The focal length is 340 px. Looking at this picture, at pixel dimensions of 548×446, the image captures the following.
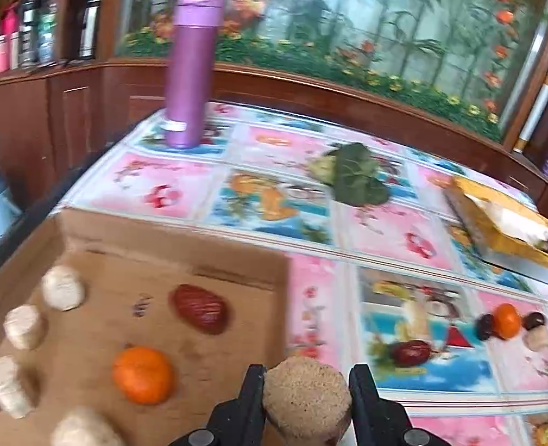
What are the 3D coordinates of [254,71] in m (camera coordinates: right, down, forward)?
(-0.085, -0.581, 1.184)

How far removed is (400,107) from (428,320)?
45.84 inches

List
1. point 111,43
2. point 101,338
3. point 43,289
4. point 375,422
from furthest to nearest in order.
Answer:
point 111,43, point 43,289, point 101,338, point 375,422

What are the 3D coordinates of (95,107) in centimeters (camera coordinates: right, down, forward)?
(-76.6, -52.7, 123.8)

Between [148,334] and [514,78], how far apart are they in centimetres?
166.7

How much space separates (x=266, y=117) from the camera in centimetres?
57.4

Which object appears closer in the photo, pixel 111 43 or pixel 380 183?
pixel 380 183

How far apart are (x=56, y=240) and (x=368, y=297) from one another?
27.5 centimetres

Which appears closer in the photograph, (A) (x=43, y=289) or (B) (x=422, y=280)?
(A) (x=43, y=289)

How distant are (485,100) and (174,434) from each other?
5.297 feet

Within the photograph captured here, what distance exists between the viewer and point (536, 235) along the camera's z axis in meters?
0.488

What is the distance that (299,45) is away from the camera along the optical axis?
1203 mm

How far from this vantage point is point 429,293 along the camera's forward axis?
0.292m

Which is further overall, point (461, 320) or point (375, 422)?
point (461, 320)

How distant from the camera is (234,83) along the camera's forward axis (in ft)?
3.948

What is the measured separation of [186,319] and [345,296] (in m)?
0.133

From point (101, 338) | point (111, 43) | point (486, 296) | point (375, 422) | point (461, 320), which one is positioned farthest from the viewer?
point (111, 43)

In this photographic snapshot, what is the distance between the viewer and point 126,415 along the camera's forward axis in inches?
6.01

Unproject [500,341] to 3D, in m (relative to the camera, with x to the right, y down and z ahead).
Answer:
(0.220, 0.107, 0.255)

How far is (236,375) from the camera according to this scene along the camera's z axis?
0.627 feet

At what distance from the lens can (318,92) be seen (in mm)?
1209

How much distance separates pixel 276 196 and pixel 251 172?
0.060 m

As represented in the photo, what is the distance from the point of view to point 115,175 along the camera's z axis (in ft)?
1.200
